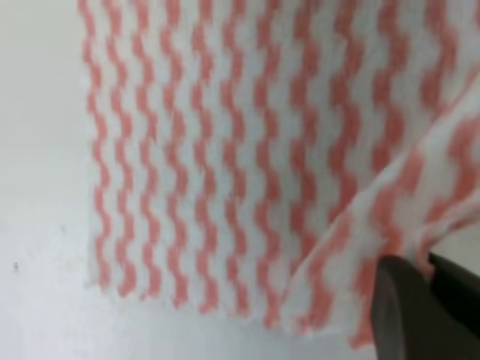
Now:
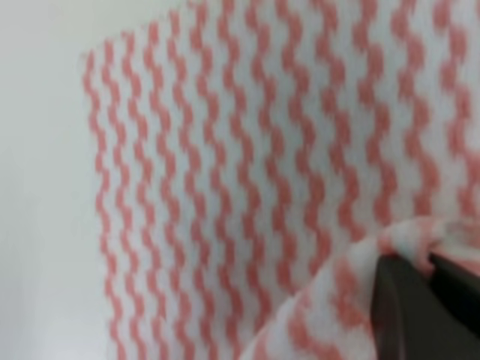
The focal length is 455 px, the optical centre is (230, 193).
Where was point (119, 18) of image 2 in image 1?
out of view
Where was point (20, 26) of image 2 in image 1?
out of view
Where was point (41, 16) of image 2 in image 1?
out of view
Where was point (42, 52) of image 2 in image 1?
out of view
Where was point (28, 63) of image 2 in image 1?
out of view
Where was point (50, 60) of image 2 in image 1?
out of view
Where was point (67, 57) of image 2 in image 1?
out of view
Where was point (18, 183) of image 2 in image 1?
out of view
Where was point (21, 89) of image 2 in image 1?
out of view
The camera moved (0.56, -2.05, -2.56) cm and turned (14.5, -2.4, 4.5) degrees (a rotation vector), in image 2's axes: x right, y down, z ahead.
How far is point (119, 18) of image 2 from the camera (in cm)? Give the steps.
Same point in image 1: out of view, so can't triangulate
Estimated depth ≈ 22.0 cm
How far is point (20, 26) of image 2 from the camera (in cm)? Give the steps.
Same point in image 1: out of view, so can't triangulate
Estimated depth ≈ 25.8 cm
